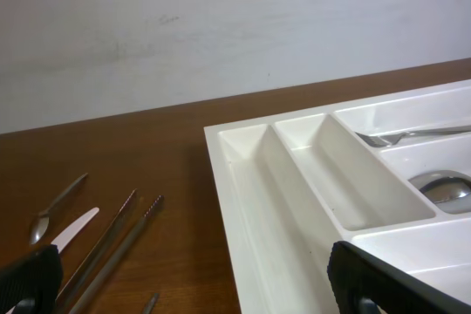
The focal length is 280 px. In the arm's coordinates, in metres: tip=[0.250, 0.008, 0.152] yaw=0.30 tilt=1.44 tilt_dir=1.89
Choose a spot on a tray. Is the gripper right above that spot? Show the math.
Tray: at (358, 204)
Where the gripper would land: below the picture
Error right in the picture ~ 0.157 m
Error up in the picture ~ 0.175 m
Picture right, in the arm's axes = (cos(yaw), sin(yaw)) = (cos(0.30), sin(0.30)) = (0.955, 0.296)
Picture up, in the arm's axes = (-sin(yaw), cos(yaw)) = (-0.296, 0.955)
Move = error right * picture right + error up * picture up = 0.157 * (0.955, 0.296) + 0.175 * (-0.296, 0.955) = (0.098, 0.214) m
Goal = tip + move = (0.250, 0.008) + (0.098, 0.214) = (0.348, 0.222) m
Distance to move = sqrt(0.098**2 + 0.214**2) = 0.235 m
Lined up (within 0.02 m)? 0.235 >= 0.02, so no
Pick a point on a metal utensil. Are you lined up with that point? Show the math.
Metal utensil: at (40, 225)
Where the gripper would land: below the picture
Error right in the picture ~ -0.226 m
Error up in the picture ~ 0.189 m
Picture right, in the arm's axes = (cos(yaw), sin(yaw)) = (cos(0.30), sin(0.30)) = (0.955, 0.296)
Picture up, in the arm's axes = (-sin(yaw), cos(yaw)) = (-0.296, 0.955)
Move = error right * picture right + error up * picture up = -0.226 * (0.955, 0.296) + 0.189 * (-0.296, 0.955) = (-0.272, 0.114) m
Goal = tip + move = (0.250, 0.008) + (-0.272, 0.114) = (-0.022, 0.122) m
Distance to move = sqrt((-0.272)**2 + 0.114**2) = 0.295 m
Lined up (within 0.02 m)? 0.295 >= 0.02, so no
